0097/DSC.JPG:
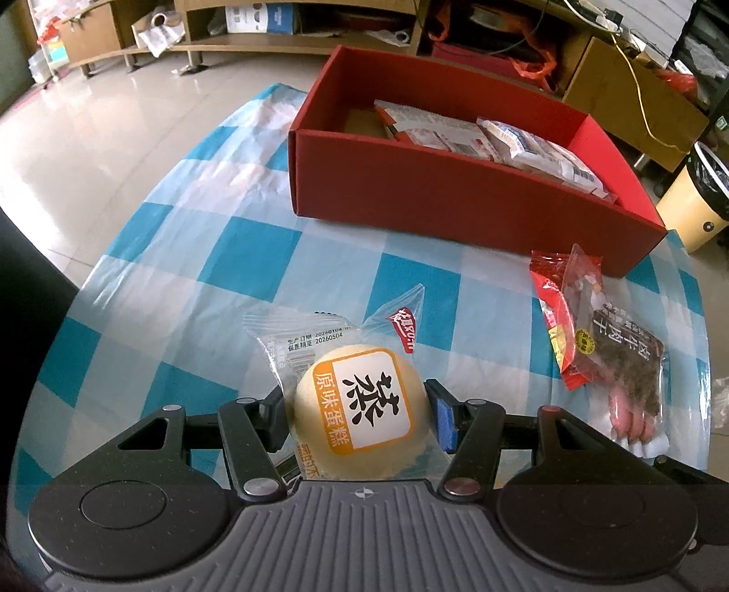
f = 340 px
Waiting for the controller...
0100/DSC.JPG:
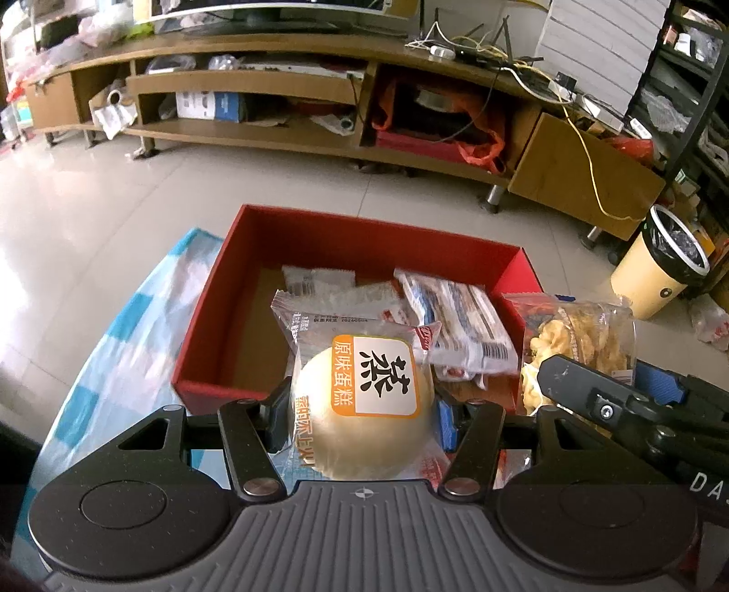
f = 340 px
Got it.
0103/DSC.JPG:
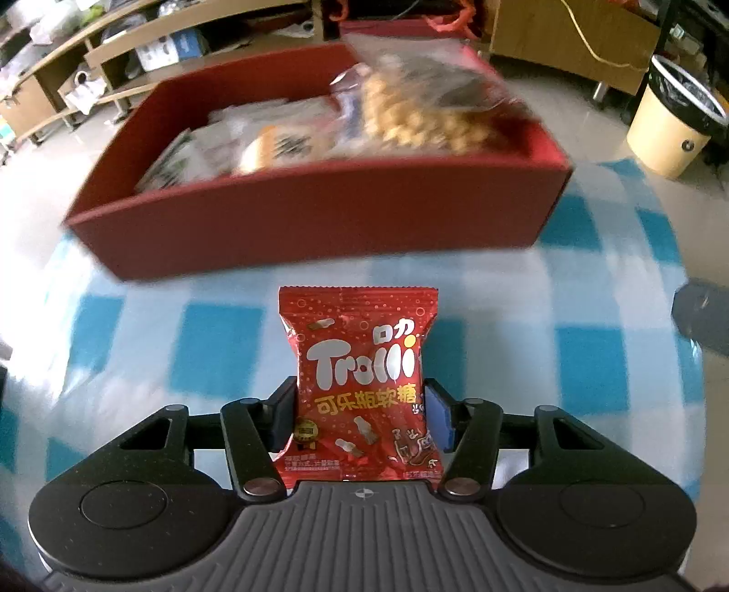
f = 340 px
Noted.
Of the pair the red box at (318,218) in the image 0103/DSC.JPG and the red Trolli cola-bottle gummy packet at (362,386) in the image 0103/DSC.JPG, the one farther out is the red box.
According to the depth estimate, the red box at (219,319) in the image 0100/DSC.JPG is 24 centimeters from the camera.
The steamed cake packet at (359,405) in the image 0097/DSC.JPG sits 11 centimeters from the camera.
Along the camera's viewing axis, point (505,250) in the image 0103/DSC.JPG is 19 centimeters out.
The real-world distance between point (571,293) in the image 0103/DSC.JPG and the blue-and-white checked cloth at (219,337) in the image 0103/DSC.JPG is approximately 21 centimeters.
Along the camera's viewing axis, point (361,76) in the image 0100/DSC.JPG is 63 centimeters out.
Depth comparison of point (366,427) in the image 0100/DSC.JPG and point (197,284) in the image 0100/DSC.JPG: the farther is point (197,284) in the image 0100/DSC.JPG.
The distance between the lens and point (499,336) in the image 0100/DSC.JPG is 27 centimeters.
